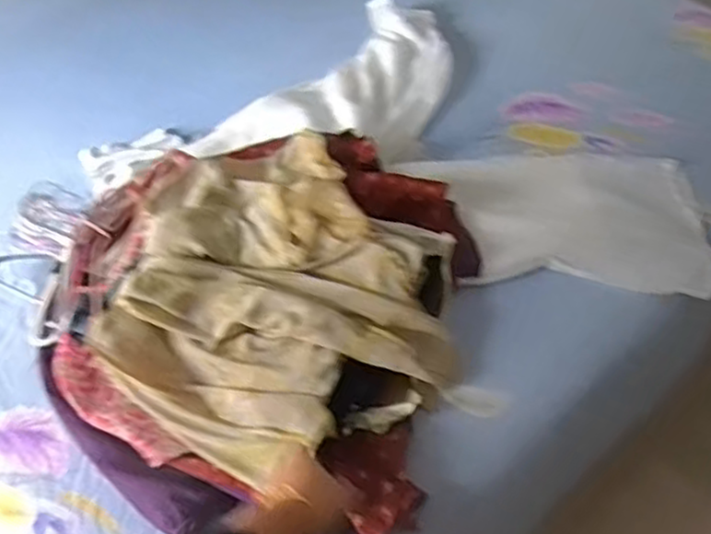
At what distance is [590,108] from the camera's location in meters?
1.413

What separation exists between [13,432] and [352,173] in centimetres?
62.2

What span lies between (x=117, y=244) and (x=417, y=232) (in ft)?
1.501

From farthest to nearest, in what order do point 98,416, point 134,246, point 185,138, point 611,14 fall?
point 611,14 > point 185,138 > point 134,246 > point 98,416

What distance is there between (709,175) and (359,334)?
73.3 cm

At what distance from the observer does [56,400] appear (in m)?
0.968

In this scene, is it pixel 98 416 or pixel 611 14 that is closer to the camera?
pixel 98 416

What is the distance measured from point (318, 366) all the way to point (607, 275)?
0.483 m

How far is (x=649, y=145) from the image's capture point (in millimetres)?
1338

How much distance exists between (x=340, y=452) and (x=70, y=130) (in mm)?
1372

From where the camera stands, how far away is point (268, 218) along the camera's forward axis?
1070mm

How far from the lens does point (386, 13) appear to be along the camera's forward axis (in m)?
1.549

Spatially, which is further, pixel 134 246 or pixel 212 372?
pixel 134 246

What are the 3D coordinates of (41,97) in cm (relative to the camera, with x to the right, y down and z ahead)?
(-80.6, -43.7, 186.2)

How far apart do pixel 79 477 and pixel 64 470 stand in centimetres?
2.5

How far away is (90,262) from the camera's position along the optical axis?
3.497 ft

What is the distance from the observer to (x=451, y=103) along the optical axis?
55.11 inches

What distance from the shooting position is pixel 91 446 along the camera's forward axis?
3.073 ft

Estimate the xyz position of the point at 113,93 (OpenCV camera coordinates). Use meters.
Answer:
(-0.647, -0.465, 1.940)

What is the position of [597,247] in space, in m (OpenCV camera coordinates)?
(0.370, -0.030, 1.107)

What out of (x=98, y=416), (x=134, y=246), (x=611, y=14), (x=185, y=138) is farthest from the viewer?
(x=611, y=14)

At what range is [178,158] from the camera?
1172mm

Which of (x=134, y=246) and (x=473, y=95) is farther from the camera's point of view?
(x=473, y=95)
